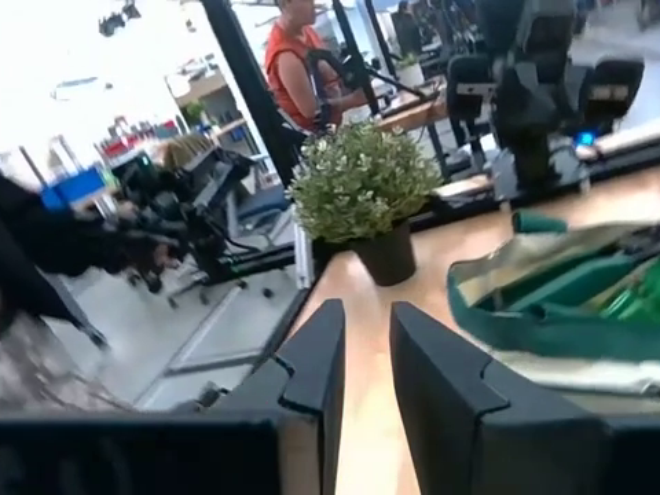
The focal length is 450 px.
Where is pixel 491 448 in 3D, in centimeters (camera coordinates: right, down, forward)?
(2.1, 2.6, 5.8)

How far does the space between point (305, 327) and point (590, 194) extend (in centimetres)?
63.6

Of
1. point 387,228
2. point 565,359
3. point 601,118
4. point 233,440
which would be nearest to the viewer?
point 233,440

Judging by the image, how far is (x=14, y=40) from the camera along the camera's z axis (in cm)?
431.9

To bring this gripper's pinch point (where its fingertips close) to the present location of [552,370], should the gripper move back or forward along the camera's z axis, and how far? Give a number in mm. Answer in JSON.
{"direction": "forward", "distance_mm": 95}

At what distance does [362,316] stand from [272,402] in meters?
0.509

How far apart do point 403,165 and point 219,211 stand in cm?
47.8

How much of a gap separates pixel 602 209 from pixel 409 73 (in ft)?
7.758

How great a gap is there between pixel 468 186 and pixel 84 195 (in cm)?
347.3

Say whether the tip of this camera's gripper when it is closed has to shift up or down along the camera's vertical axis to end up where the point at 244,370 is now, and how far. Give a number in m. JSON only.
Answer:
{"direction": "down", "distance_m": 0.611}

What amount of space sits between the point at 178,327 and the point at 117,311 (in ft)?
4.129

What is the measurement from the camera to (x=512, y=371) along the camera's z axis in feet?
0.226

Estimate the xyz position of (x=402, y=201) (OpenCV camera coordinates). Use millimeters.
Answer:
(85, -54, 527)

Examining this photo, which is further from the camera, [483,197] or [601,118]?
[483,197]

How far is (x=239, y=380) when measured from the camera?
2.187 m

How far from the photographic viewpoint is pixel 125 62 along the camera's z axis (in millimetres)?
4860

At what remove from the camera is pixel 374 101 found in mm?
2117

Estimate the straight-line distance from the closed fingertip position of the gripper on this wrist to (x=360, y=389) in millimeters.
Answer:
351

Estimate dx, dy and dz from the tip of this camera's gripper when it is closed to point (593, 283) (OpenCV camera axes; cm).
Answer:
(12.4, 0.1, 11.7)

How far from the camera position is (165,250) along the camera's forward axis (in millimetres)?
727

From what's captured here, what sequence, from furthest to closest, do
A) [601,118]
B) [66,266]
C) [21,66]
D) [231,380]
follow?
[21,66], [231,380], [66,266], [601,118]

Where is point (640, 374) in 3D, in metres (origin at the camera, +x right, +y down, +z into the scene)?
(0.131, 0.054, 0.187)

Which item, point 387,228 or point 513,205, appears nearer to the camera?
point 387,228

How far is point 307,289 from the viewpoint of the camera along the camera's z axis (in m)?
0.704

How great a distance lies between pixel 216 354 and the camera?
2597 mm

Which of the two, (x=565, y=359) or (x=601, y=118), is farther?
(x=601, y=118)

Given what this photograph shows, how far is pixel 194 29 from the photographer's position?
5.053 metres
